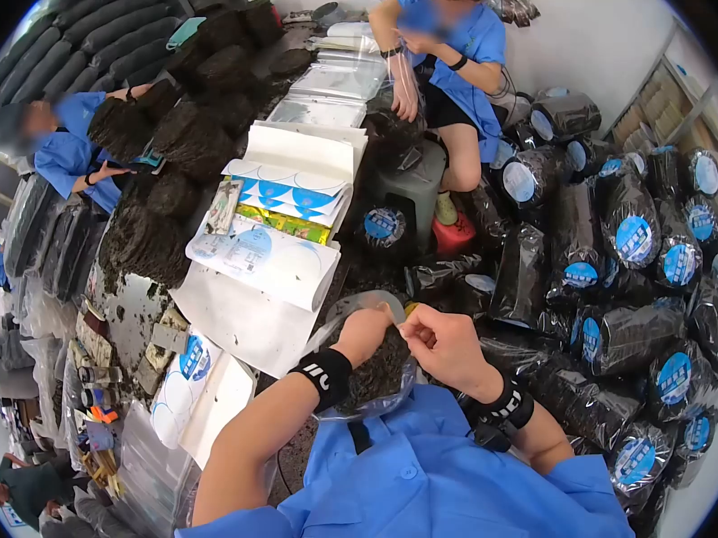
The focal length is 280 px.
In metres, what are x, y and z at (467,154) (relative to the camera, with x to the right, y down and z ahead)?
(0.371, -0.394, 0.837)

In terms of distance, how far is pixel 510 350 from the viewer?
2.952 feet

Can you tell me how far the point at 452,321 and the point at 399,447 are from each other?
18.3cm

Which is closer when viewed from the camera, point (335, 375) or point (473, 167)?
point (335, 375)

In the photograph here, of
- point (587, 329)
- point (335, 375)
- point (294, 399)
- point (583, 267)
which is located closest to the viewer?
point (294, 399)

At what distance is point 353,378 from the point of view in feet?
1.677

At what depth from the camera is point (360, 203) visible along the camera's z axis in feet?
4.255

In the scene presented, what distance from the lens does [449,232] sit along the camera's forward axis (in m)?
1.279

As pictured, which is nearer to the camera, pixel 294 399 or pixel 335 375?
pixel 294 399

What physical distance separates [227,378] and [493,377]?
682 millimetres

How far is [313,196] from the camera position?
710 mm

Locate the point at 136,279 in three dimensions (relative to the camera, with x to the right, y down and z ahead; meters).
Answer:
(-0.870, 0.028, 0.824)

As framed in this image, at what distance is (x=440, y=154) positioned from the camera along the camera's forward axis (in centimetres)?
106.0

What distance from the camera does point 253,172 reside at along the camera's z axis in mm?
744

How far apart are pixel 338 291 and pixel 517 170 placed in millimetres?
1023

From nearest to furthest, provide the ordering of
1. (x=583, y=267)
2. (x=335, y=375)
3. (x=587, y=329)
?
(x=335, y=375), (x=587, y=329), (x=583, y=267)

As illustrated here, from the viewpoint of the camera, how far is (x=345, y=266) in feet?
4.748

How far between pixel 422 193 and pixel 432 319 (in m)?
0.860

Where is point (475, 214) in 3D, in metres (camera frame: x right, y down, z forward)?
(0.521, -0.248, 1.150)

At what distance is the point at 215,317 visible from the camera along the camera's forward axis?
2.426ft

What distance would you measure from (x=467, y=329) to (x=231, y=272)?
63.3cm

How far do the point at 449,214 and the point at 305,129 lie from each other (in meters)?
0.759

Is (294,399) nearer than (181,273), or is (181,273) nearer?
(294,399)
